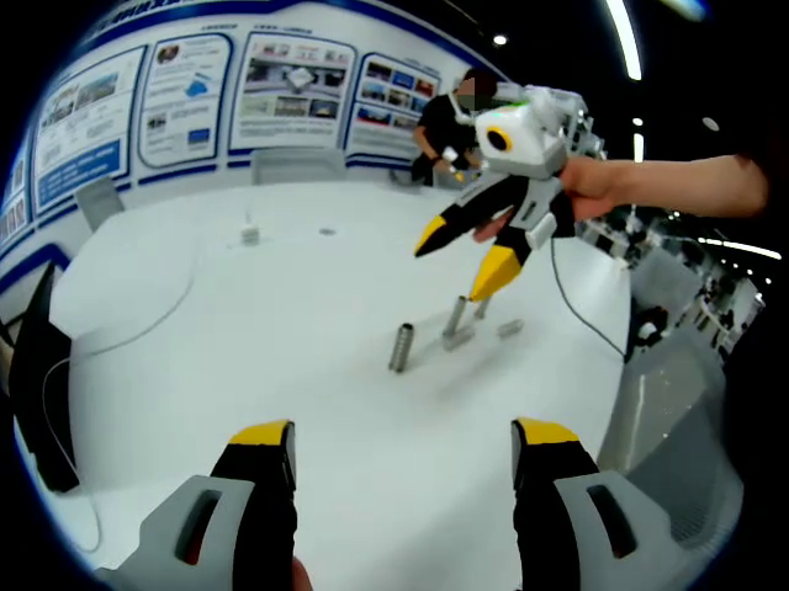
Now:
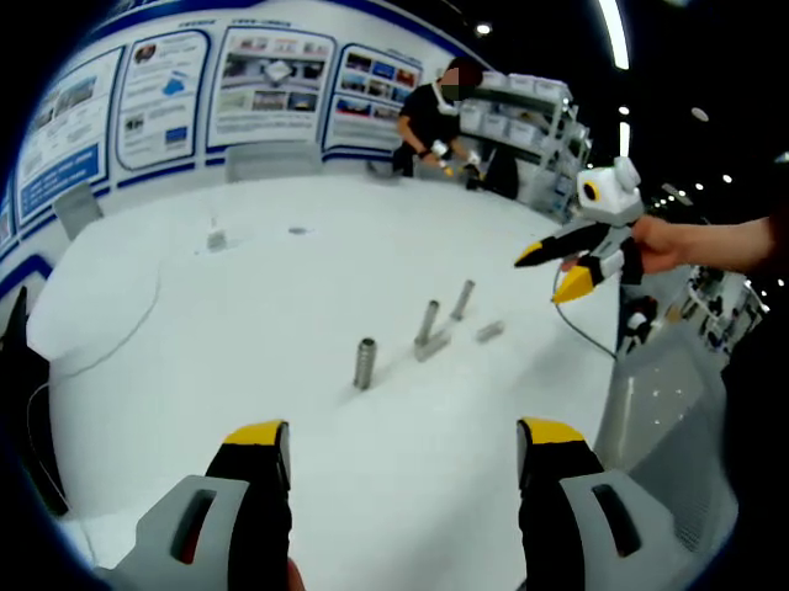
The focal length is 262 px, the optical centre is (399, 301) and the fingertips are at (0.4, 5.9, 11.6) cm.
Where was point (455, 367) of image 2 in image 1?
[479, 360]
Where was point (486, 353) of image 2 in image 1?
[506, 349]
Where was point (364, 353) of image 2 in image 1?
[403, 337]
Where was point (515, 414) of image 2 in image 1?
[518, 412]
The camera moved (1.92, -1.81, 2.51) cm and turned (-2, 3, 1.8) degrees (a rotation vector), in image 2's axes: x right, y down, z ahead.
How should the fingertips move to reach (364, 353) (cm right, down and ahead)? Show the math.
In image 1: (403, 337)
Lens distortion: small
Corrected for the turn = (403, 337) rotated by (2, -3, -1.8) degrees = (390, 328)
Disparity in x = 390 - 364 = 26 px
Pixels from centre = 390 - 399 = -9 px
Depth = (focal length * move right - pixels from centre * move ahead) / disparity = (262 * 1.92 - (-9) * 2.51) / 26 = (503.04 - (-22.59)) / 26 = 525.63 / 26 = 20.2 cm
Right of the camera = (x - centre x) * depth / focal length = (364 - 399) * 20.2 / 262 = -2.7 cm
Down from the camera = (y - centre y) * depth / focal length = (353 - 301) * 20.2 / 262 = 4.0 cm
Offset = (right, down, depth) - fingertips = (-2.7, 4.0, 20.2) - (0.4, 5.9, 11.6) = (-3.1, -1.9, 8.6) cm
Is that point where the fingertips would close? no
